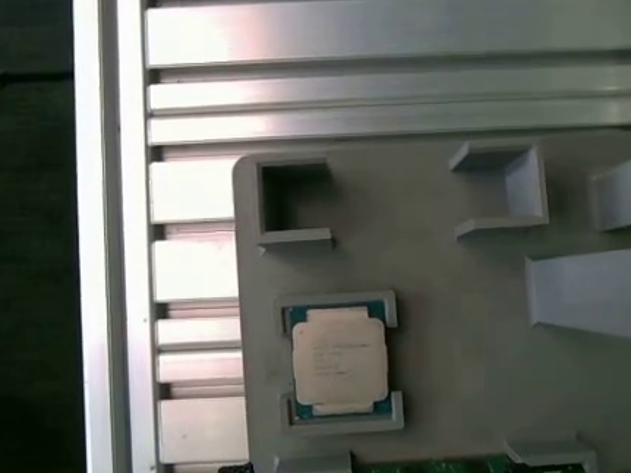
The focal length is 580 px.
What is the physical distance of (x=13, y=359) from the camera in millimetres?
1137

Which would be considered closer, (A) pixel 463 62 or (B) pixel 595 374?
(B) pixel 595 374

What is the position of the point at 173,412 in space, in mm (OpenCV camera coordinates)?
(-71, 88, 290)

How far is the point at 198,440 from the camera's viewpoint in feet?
0.945

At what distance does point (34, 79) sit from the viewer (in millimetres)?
1166

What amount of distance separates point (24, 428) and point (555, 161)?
1155 millimetres

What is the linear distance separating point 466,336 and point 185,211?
0.153m

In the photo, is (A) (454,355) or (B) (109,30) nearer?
(A) (454,355)

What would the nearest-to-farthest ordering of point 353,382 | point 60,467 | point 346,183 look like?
point 353,382, point 346,183, point 60,467

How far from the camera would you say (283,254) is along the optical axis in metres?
0.287

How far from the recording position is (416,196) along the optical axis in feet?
0.942

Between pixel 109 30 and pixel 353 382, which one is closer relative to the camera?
pixel 353 382

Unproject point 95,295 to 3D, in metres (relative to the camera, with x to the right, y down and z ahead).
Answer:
(-0.110, 0.030, 0.295)

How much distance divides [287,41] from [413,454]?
0.216 meters

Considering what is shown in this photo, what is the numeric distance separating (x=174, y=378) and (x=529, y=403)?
0.577ft

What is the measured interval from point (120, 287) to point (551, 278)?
209 mm

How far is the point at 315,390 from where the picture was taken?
26.6cm

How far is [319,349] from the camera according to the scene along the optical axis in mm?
267

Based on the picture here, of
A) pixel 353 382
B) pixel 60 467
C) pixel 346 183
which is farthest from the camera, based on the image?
pixel 60 467

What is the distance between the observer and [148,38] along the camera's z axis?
305 millimetres

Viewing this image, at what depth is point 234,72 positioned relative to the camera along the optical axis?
303 mm

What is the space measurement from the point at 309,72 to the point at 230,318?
13.1 cm

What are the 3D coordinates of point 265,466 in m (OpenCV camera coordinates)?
(-0.024, 0.111, 0.278)
